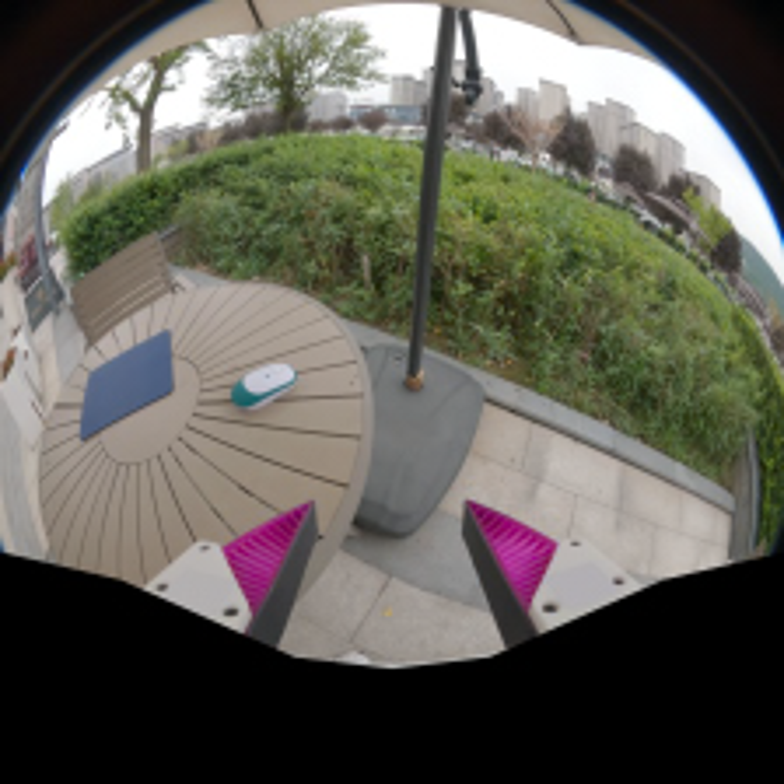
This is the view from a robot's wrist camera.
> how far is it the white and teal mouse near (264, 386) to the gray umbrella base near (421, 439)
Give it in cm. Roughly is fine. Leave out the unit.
82
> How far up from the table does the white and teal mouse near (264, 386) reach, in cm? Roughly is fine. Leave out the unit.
3
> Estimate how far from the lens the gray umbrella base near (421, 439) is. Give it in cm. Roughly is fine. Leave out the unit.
116
